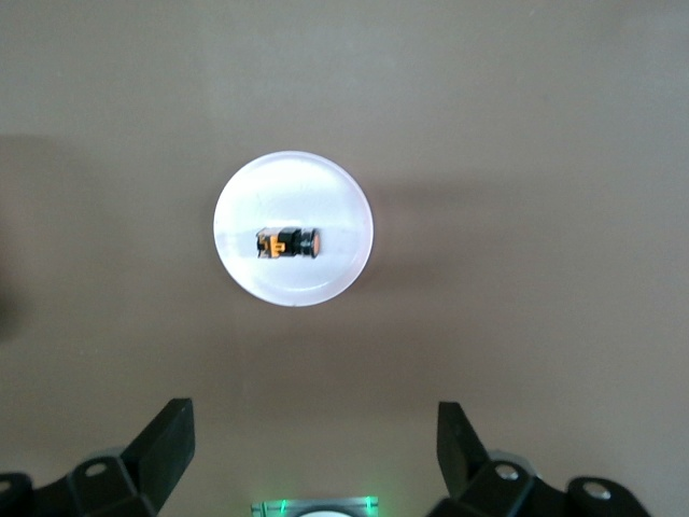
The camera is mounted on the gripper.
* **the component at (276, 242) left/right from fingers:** 7 centimeters to the left
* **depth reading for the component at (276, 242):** 47 centimeters
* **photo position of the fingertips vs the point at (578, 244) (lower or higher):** lower
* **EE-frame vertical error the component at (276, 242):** 4 centimeters up
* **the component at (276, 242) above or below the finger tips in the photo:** above
